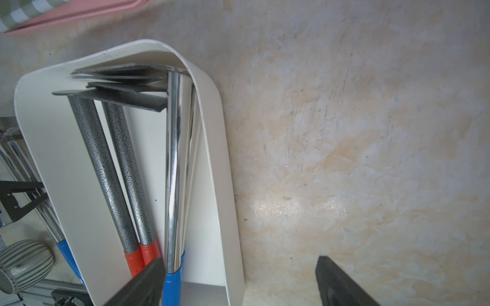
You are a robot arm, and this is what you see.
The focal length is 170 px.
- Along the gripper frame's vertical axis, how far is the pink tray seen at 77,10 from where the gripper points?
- Up by 15.7 cm.
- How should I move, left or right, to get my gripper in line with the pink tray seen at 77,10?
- Left.
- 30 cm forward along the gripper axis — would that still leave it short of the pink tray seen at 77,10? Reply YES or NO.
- NO.
